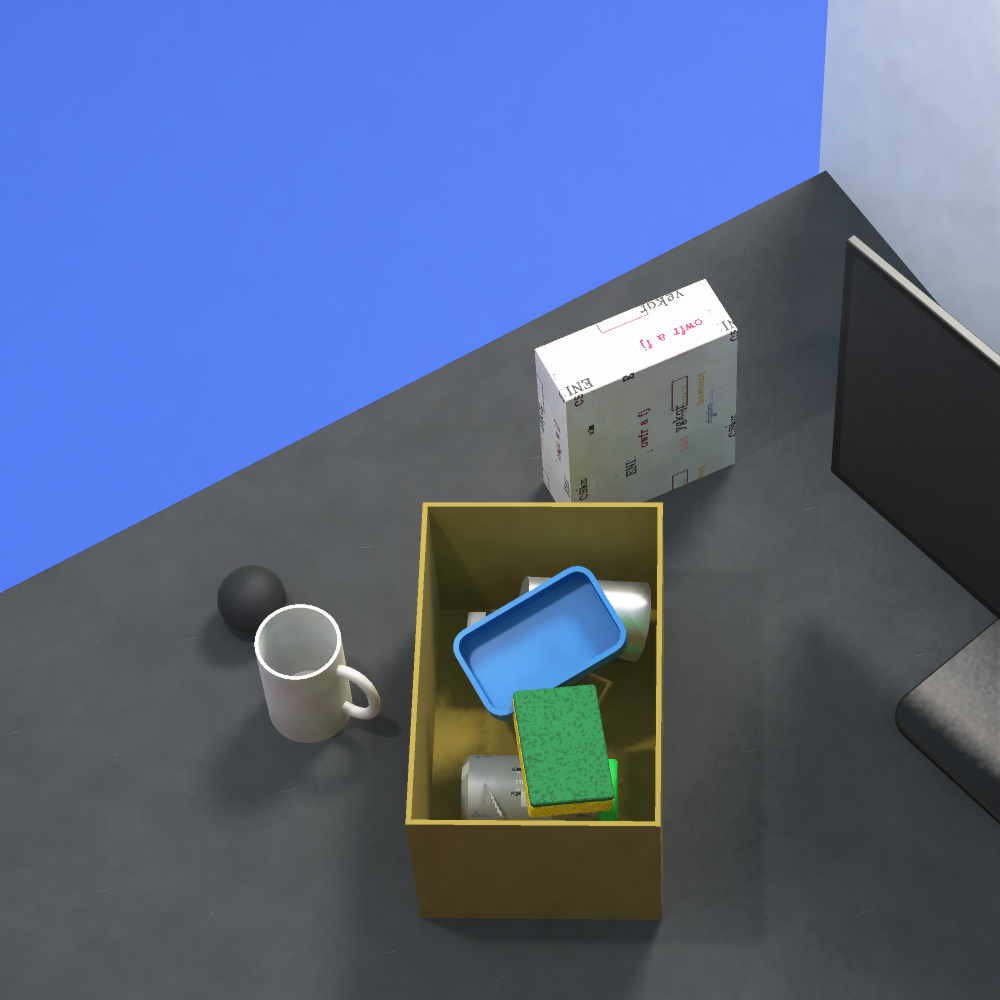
Prompt: What's the depth to the spot at pixel (605, 323) in feet?
Response: It's roughly 9.1 feet from the lens.

Prompt: Distance of the mug seen at (308, 675) from camera < 20 feet?
Response: yep

Prompt: What depth would a depth sensor at the camera report for the box seen at (639, 400) in feet?
Response: Roughly 9.1 feet from the viewpoint.

Prompt: Calculate the distance from the ball seen at (250, 597) to the box seen at (639, 400). (in feet)
Response: About 1.2 feet.

Prompt: For this image, determine the depth of the tray seen at (541, 640). (in feet)
Response: Somewhere near 8.9 feet.

Prompt: What is the distance between the camera and the ball seen at (250, 597) in feet?
Response: I'd say 9.2 feet.

